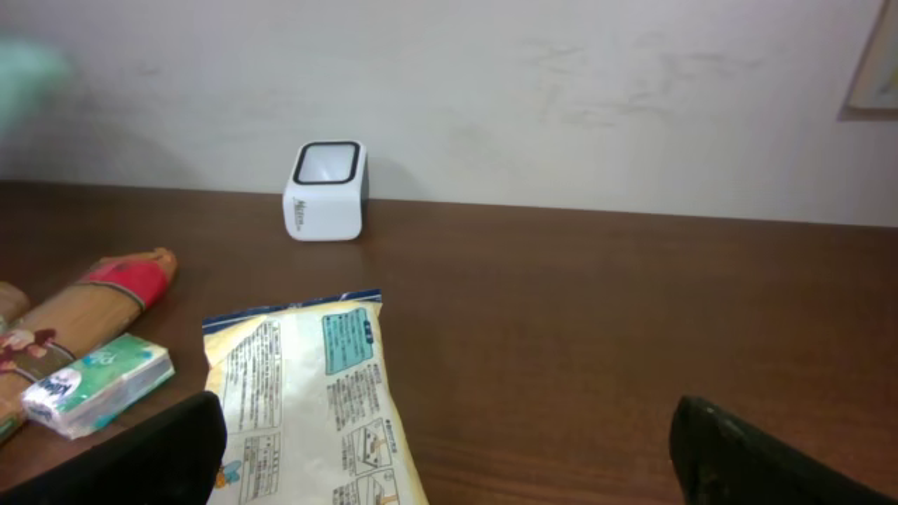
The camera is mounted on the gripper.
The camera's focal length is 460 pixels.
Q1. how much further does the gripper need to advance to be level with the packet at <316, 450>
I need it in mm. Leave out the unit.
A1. 112

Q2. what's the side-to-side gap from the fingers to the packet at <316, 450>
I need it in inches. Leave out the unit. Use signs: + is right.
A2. -2.9

